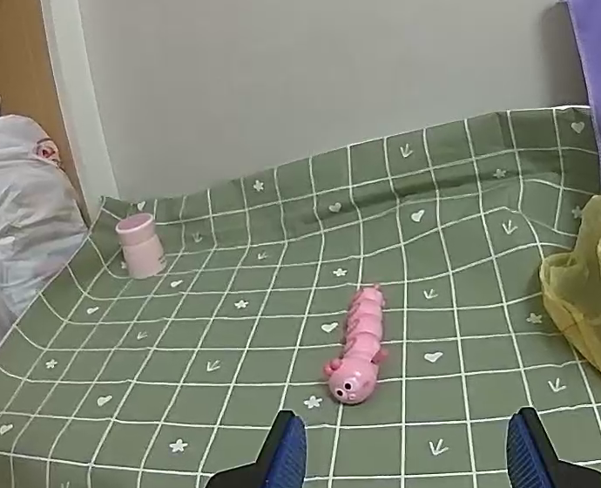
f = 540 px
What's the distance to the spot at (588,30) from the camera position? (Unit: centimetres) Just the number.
45.9

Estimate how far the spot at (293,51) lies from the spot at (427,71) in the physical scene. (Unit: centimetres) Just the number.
15.4

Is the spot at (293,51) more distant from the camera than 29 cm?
Yes.

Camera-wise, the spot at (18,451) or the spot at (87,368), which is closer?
spot at (18,451)

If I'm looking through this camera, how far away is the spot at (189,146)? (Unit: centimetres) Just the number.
68.4

